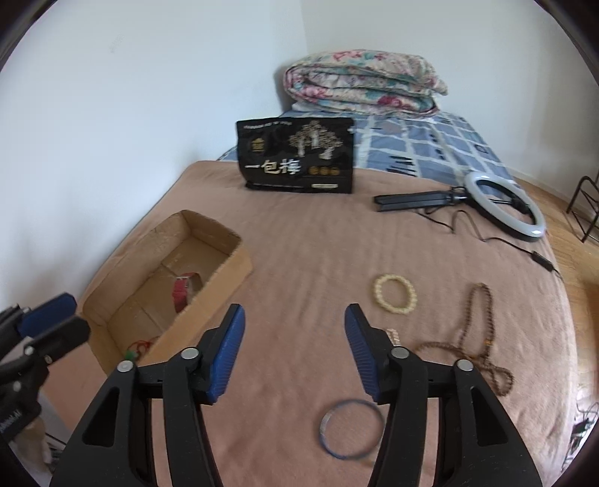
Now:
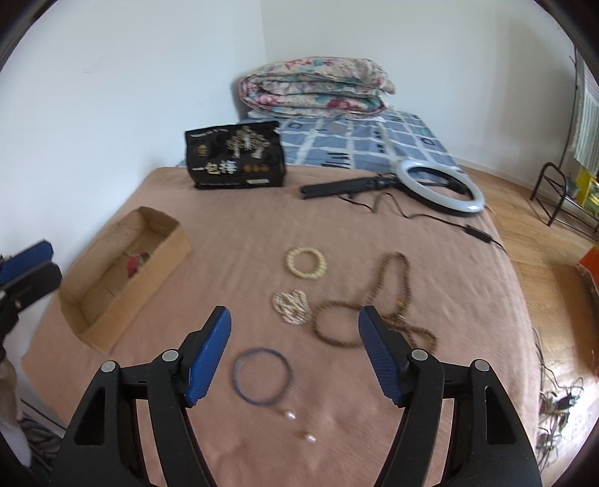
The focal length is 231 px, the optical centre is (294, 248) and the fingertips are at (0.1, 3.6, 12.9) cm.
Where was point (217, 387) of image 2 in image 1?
[299, 442]
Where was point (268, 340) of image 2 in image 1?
[359, 389]
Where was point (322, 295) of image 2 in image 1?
[415, 334]
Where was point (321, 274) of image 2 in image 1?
[412, 308]
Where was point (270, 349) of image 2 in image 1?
[361, 399]
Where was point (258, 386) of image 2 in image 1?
[346, 440]
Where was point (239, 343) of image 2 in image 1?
[325, 393]
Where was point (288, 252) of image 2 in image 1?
[374, 280]
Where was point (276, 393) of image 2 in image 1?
[366, 446]
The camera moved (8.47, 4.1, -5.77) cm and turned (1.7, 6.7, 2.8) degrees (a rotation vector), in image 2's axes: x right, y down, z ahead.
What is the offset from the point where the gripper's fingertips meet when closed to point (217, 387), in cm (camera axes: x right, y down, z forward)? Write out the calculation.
Match in image 1: (299, 442)
Lens distortion: too large to triangulate
Depth by eye ≈ 22.6 cm
Right of the camera ≈ -9.1 cm
Down from the camera ≈ 16.3 cm
Offset = (right, down, depth) - fingertips = (-9.1, 16.3, 22.6) - (0.1, 3.6, 12.9) = (-9.2, 12.7, 9.7) cm
Between the fingers? no
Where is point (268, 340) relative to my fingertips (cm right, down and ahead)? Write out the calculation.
Match in image 1: (359, 389)
Lens distortion: too large to triangulate
Depth by eye ≈ 26.8 cm
Right of the camera ≈ -3.3 cm
Down from the camera ≈ 11.3 cm
Offset = (right, down, depth) - fingertips = (-3.3, 11.3, 26.8) - (0.1, 3.6, 12.9) = (-3.4, 7.7, 13.9) cm
Between the fingers? no
